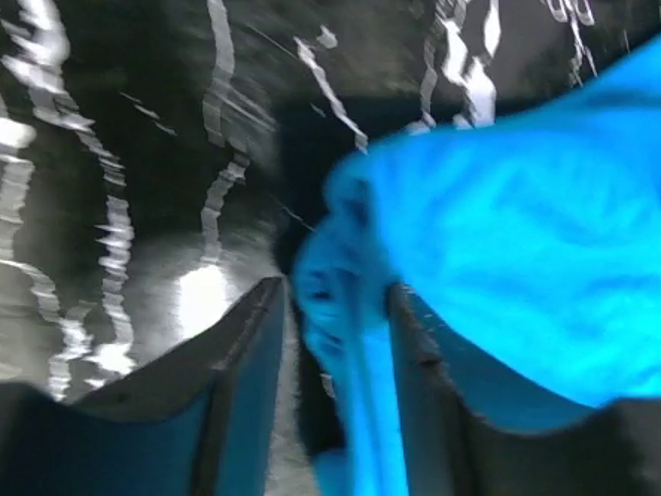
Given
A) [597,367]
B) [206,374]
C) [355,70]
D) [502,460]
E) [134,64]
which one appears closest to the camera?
[502,460]

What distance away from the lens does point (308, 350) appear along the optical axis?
0.655 ft

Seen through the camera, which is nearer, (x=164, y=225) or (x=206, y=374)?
(x=206, y=374)

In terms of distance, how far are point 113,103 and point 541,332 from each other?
0.503ft

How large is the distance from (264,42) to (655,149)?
130 millimetres

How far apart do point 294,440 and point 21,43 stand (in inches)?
5.91

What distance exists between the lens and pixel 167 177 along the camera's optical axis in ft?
0.53

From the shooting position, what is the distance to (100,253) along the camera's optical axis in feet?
0.53

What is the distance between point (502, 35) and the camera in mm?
189

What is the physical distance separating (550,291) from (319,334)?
0.271ft

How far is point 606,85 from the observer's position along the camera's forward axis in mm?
207

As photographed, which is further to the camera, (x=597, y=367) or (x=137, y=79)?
(x=597, y=367)

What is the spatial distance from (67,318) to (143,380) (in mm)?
93

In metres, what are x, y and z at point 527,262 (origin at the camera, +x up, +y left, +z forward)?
(-0.005, -0.064, 0.186)

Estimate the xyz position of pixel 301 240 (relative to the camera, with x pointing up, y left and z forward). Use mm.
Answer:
(3, 9, 184)

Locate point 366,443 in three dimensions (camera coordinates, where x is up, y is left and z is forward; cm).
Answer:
(-5.9, -1.1, 17.8)

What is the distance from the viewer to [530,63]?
0.646 ft

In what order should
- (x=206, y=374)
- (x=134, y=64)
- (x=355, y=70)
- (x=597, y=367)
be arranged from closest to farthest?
(x=206, y=374), (x=134, y=64), (x=355, y=70), (x=597, y=367)

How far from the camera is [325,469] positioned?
0.694 feet

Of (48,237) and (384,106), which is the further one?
(384,106)

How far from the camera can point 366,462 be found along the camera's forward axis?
180 mm

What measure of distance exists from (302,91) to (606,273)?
0.13m

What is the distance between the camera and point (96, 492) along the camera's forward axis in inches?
1.79
